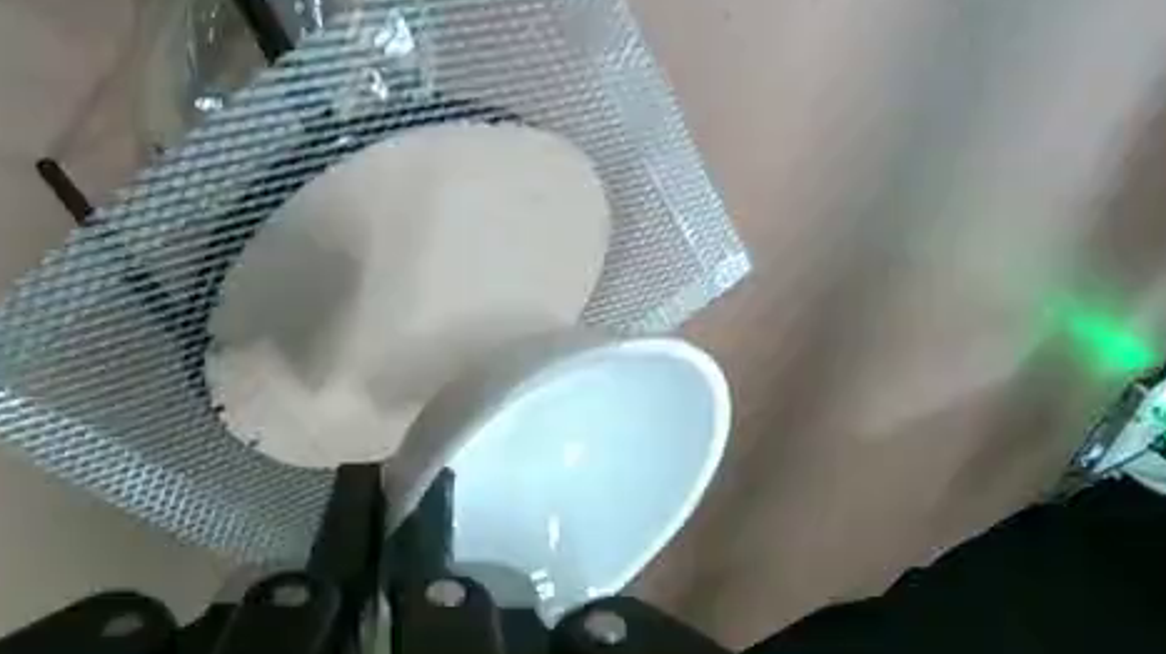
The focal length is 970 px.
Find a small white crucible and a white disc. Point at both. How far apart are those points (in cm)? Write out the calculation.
Small white crucible: at (590, 438), depth ~ 16.7 cm
White disc: at (393, 263), depth ~ 17.5 cm
Gap in the image plane ~ 4.6 cm
Depth gap = 17.5 - 16.7 = 0.8 cm
Distance = sqrt(gap in the image plane**2 + depth gap**2) = sqrt(4.6**2 + 0.8**2) = 4.7 cm
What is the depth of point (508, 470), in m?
0.165
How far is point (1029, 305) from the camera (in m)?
0.702
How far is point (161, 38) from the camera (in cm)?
26.6
